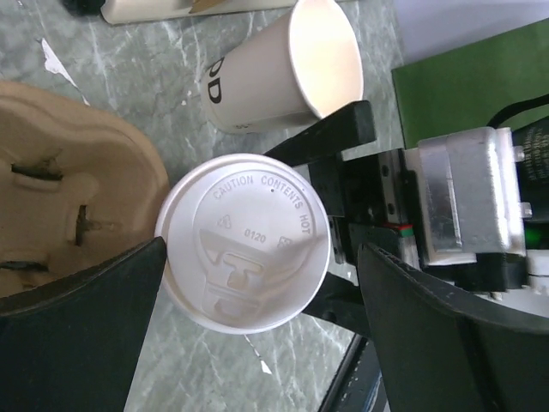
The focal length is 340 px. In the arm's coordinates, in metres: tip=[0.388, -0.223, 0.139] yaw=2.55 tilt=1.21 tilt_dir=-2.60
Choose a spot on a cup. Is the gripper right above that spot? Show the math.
Cup: at (296, 72)
Where the gripper would land: (232, 248)
Gap right in the picture ≈ 0.047 m
Gap up in the picture ≈ 0.110 m
Picture right, in the arm's axes = (cos(yaw), sin(yaw)) = (cos(2.55), sin(2.55)) = (-0.830, 0.558)
Picture up, in the arm's axes = (-sin(yaw), cos(yaw)) = (-0.558, -0.830)
Move = gap right × picture right + gap up × picture up = 0.047 × (-0.830, 0.558) + 0.110 × (-0.558, -0.830) = (-0.100, -0.065) m
New position = tip + move = (0.388, -0.223) + (-0.100, -0.065) = (0.288, -0.288) m
Length of the move = √((-0.100)² + (-0.065)²) = 0.119 m
Lined up (within 0.02 m)? 0.119 ≥ 0.02, so no
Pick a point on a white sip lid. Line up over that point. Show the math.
White sip lid: at (243, 222)
Where the gripper would land: (232, 248)
Gap right in the picture ≈ 0.002 m
Gap up in the picture ≈ 0.012 m
Picture right, in the arm's axes = (cos(yaw), sin(yaw)) = (cos(2.55), sin(2.55)) = (-0.830, 0.558)
Picture up, in the arm's axes = (-sin(yaw), cos(yaw)) = (-0.558, -0.830)
Move = gap right × picture right + gap up × picture up = 0.002 × (-0.830, 0.558) + 0.012 × (-0.558, -0.830) = (-0.008, -0.009) m
New position = tip + move = (0.388, -0.223) + (-0.008, -0.009) = (0.380, -0.232) m
Length of the move = √((-0.008)² + (-0.009)²) = 0.012 m
Lined up to begin with (within 0.02 m)? 0.012 < 0.02, so yes
